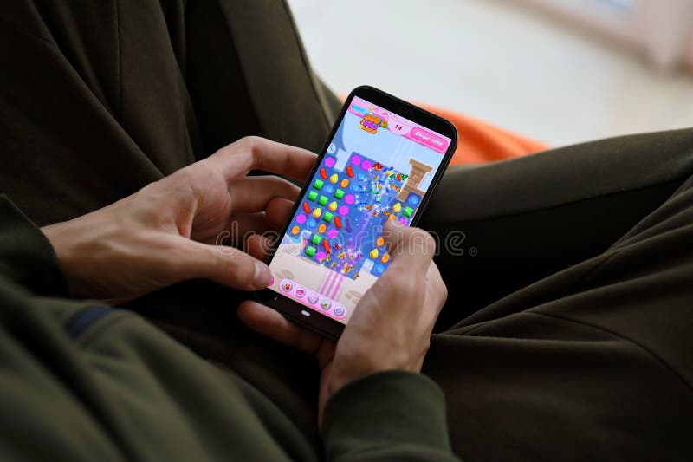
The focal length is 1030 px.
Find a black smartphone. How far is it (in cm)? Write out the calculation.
Position in the image: (356, 207)
Edges: (292, 320), (411, 105)
Span in the image = sqrt((411 - 292)**2 + (320 - 105)**2) = 246 px
Actual span ~ 15.2 cm
Distance = focal length * actual span / span in the image = 1030 * 15.2 / 246 = 63.6 cm
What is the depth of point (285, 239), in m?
0.631
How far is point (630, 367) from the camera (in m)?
0.534
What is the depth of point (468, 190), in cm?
66.2
